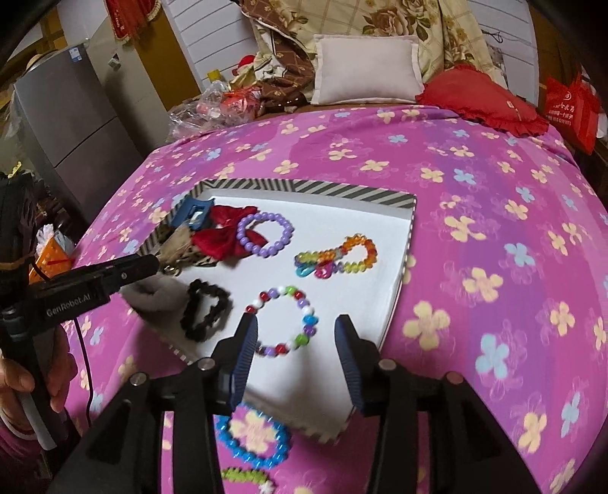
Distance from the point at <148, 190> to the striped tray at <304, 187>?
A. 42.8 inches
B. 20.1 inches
B
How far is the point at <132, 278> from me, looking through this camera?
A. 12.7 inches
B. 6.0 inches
B
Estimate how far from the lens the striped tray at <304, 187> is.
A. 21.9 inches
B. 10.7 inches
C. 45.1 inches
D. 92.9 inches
B
